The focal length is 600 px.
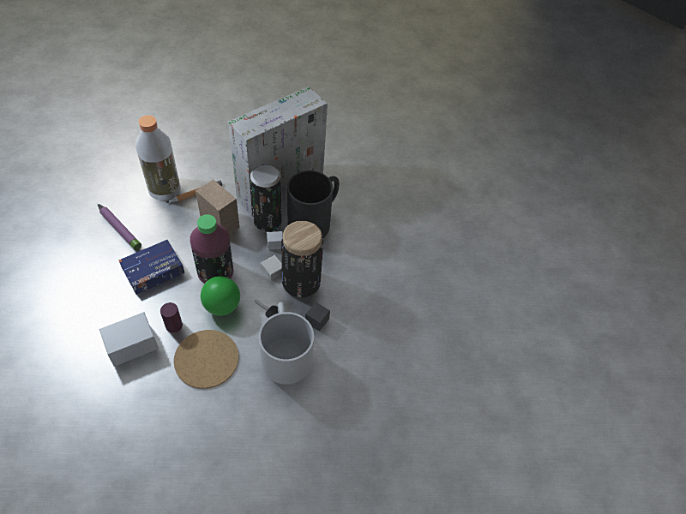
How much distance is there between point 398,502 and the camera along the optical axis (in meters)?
0.877

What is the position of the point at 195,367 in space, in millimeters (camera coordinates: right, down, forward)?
(-238, 179, 973)

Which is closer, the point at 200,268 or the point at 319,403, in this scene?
the point at 319,403

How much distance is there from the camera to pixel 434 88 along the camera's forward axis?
143.5 cm

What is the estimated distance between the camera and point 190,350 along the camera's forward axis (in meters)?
0.990

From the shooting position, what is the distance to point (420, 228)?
118.1 cm

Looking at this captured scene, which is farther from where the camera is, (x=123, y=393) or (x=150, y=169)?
(x=150, y=169)

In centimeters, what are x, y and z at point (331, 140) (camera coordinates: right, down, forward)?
(-2.5, -25.2, 130.7)

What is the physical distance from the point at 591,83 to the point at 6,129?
1347 mm

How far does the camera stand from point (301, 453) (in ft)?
2.980

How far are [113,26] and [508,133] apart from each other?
39.09 inches

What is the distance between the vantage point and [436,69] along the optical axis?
58.19 inches

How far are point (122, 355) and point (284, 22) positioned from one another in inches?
38.75

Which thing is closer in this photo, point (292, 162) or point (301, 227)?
point (301, 227)

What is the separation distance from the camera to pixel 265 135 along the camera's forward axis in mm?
1026

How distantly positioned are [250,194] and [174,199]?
0.166m

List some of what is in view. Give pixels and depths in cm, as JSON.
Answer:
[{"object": "marker", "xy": [119, 227], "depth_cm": 111.0}, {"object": "cylinder", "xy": [171, 317], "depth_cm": 97.0}, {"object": "box", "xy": [151, 266], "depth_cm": 105.4}, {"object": "jar", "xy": [302, 259], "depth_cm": 96.9}]

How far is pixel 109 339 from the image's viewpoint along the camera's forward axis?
3.113 feet
